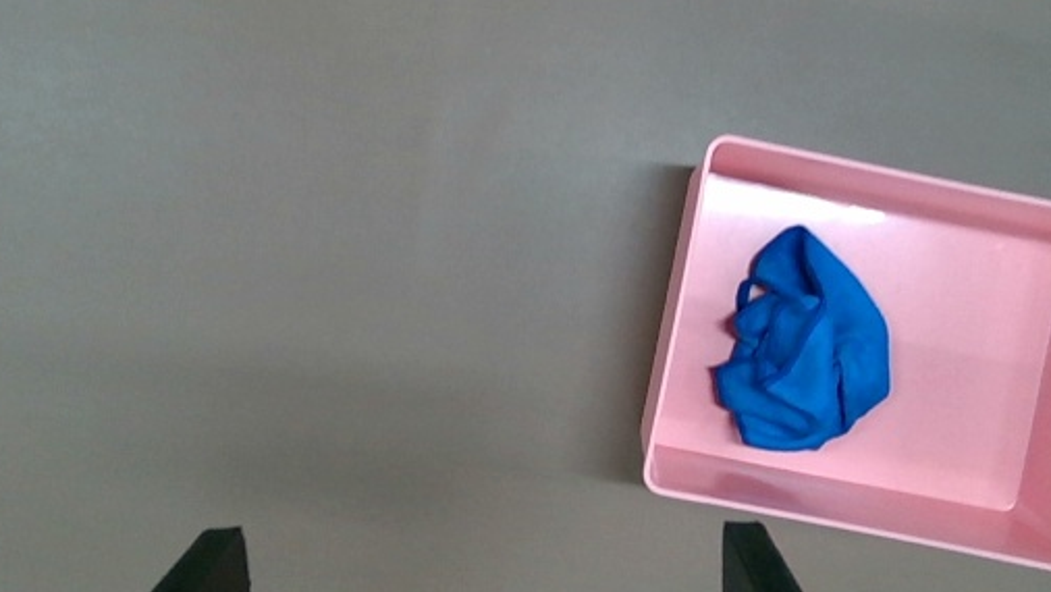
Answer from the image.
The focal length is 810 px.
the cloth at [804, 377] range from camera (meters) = 0.58
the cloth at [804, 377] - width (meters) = 0.13
